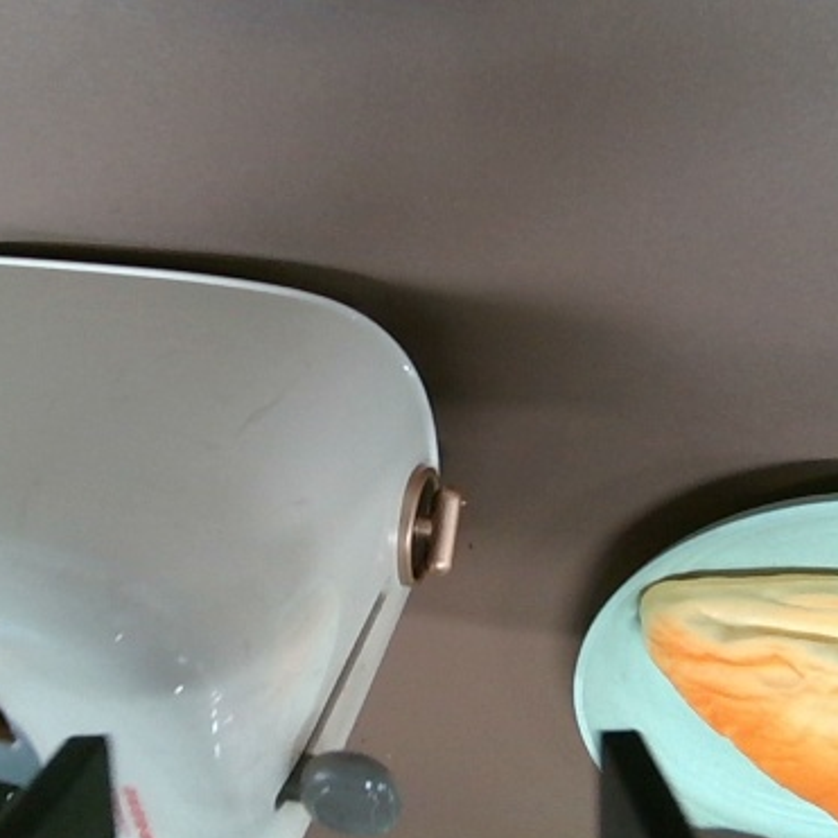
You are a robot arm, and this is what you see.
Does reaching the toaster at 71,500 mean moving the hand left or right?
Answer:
Left
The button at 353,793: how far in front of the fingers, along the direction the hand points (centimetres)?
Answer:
3.6 centimetres
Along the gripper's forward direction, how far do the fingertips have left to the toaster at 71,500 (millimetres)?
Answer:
41 millimetres
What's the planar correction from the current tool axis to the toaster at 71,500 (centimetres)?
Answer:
6.7 centimetres left, then 3.4 centimetres up
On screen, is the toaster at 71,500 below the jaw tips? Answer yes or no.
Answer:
No
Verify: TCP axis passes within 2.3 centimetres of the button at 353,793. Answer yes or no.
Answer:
No
